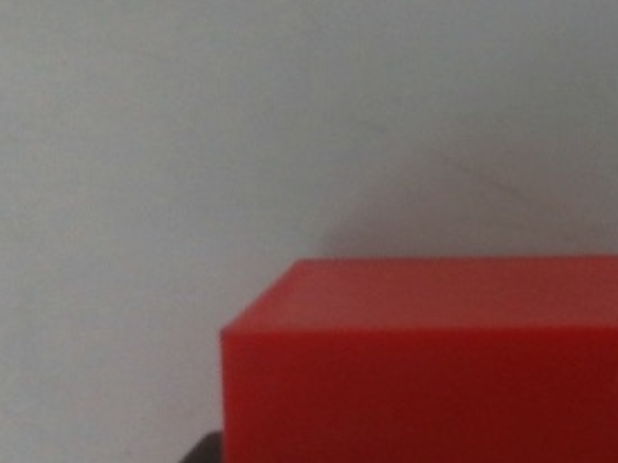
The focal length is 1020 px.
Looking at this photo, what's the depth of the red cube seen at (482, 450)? 9.7 centimeters
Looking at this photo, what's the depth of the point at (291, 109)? 15.2 centimeters
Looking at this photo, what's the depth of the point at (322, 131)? 15.2 centimeters
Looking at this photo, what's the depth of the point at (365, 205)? 15.2 centimeters
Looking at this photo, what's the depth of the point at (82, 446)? 15.6 centimeters
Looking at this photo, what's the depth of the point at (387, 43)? 15.1 centimeters
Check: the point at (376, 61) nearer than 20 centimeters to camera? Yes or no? Yes
